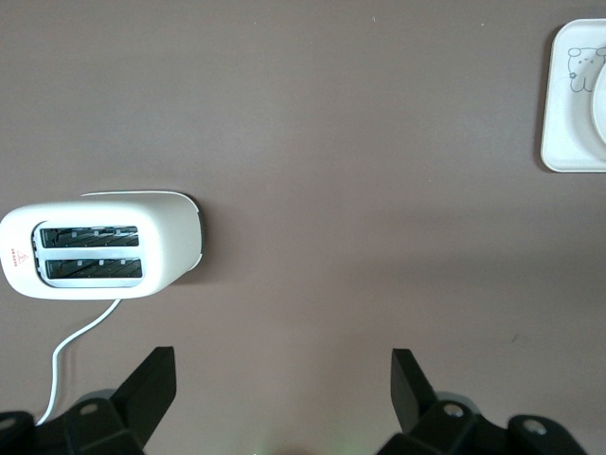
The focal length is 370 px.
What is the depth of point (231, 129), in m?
0.588
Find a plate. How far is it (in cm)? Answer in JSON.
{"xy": [573, 146], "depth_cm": 57.0}
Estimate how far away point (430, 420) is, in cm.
10.2
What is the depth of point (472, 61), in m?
0.559
